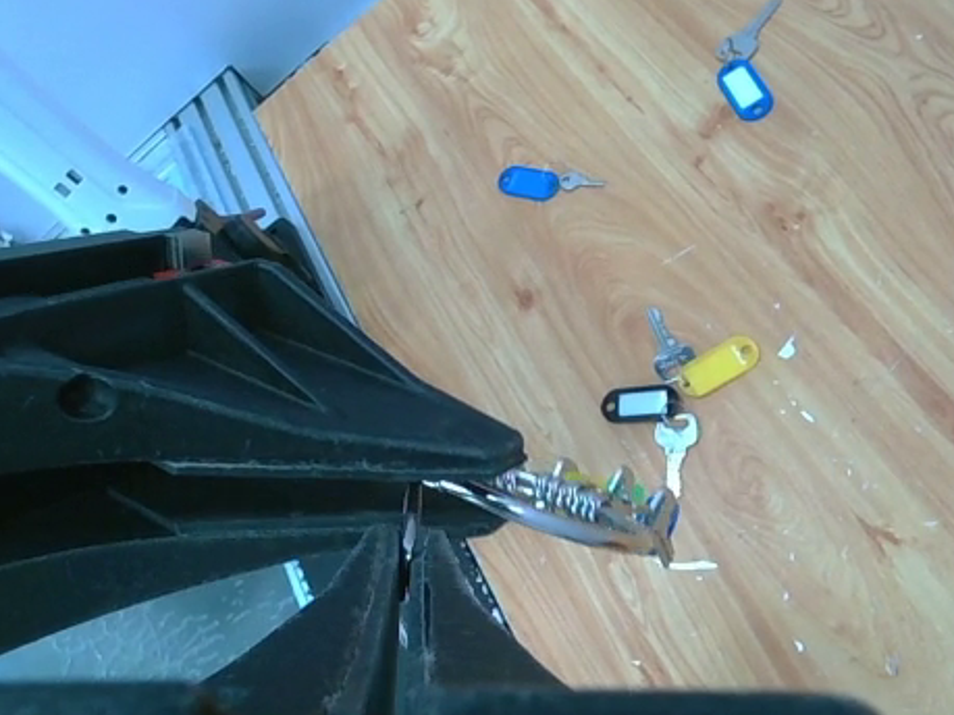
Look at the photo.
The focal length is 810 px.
The approach-axis offset between the TCP and the yellow-tagged key near <732, 358> is 0.26 m.
The lateral shift required before the jaws line up with the yellow-tagged key near <732, 358> is 0.18 m right.
